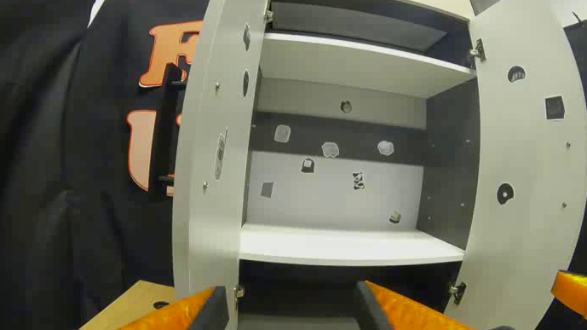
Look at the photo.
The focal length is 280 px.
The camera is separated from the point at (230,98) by 10.7 inches.
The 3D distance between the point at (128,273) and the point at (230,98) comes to 34.9 inches.
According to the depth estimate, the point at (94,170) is 28.3 inches from the camera.
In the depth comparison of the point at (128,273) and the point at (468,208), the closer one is the point at (468,208).
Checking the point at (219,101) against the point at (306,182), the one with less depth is the point at (219,101).
